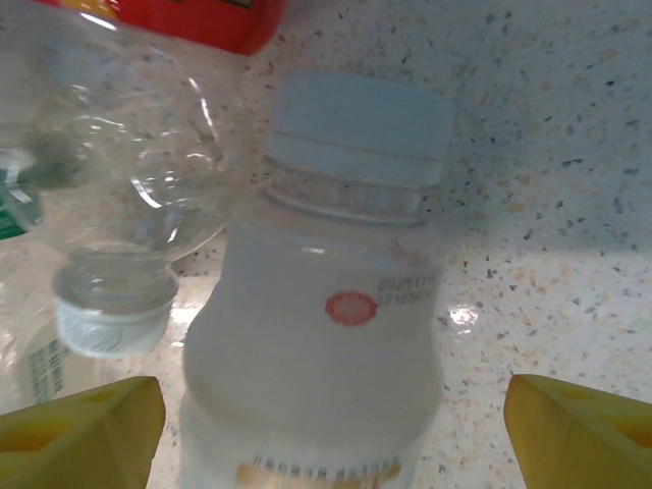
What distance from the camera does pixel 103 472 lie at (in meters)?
0.070

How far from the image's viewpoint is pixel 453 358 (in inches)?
5.60

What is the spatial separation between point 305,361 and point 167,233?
76 millimetres

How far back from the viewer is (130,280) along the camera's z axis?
10.9 centimetres

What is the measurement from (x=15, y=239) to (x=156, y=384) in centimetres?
9.6

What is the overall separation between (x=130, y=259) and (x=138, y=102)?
50mm

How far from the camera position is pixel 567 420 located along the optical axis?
70mm

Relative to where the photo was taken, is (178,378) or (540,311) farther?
(178,378)

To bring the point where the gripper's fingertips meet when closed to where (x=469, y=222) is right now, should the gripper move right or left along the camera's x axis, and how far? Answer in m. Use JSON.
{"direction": "right", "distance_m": 0.044}

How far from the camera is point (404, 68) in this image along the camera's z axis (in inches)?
4.54

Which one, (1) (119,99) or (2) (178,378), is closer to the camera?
(1) (119,99)

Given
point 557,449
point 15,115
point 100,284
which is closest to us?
point 557,449

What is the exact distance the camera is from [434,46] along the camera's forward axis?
0.113m

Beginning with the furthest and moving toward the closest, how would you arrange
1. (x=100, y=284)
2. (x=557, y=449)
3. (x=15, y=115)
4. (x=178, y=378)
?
(x=178, y=378), (x=15, y=115), (x=100, y=284), (x=557, y=449)

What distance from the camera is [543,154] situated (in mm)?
119

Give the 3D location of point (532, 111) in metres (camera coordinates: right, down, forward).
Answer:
(0.060, -0.040, 0.116)

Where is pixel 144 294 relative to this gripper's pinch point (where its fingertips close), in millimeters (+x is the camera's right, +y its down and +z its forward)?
(-52, -22, 16)

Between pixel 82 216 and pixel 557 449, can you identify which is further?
pixel 82 216

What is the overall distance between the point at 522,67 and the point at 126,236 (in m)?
0.133

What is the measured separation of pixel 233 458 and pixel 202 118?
0.314 ft

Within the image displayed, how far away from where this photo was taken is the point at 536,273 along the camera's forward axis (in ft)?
0.428

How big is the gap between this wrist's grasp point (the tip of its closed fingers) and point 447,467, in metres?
0.095

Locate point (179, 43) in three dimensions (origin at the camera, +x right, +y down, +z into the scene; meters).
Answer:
(-0.044, -0.061, 0.117)

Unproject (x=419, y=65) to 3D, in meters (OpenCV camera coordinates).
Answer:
(0.027, -0.053, 0.115)

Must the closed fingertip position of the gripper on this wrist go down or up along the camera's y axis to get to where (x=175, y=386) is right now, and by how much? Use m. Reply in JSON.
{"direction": "down", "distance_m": 0.020}

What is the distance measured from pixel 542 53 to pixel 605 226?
56 mm

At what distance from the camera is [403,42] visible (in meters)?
0.113
